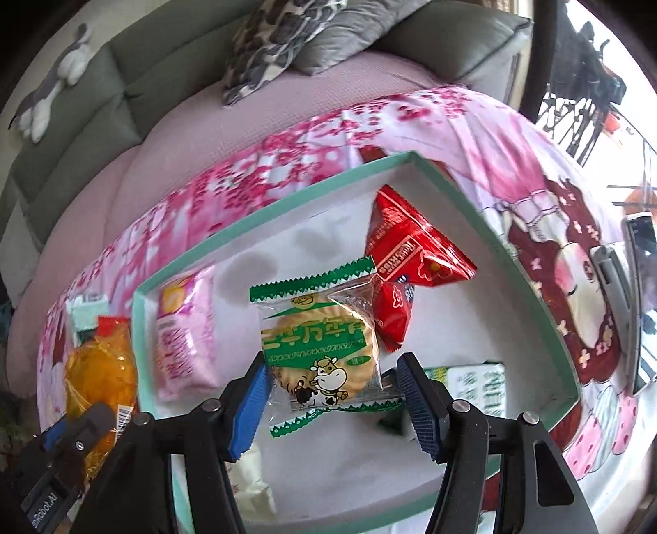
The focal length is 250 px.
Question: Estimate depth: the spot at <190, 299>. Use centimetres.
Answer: 16.2

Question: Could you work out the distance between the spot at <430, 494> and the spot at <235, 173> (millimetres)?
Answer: 362

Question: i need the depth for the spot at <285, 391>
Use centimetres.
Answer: 10.3

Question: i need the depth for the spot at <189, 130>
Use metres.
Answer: 0.346

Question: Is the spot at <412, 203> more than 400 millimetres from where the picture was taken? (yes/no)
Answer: no

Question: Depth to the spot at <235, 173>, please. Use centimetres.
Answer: 26.8

